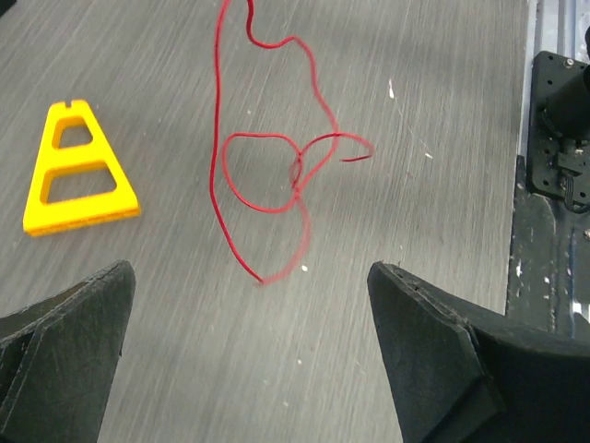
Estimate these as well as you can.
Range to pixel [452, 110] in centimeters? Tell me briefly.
I'd say 46.3 cm.
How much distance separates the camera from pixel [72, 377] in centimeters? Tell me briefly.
Maybe 9.3 cm.
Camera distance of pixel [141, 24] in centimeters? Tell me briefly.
It's 43.4 cm away.
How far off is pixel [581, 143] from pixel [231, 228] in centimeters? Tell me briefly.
Approximately 39.2 cm.
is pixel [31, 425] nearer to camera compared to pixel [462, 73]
yep
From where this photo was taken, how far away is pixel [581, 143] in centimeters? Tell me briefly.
45.5 cm or so.
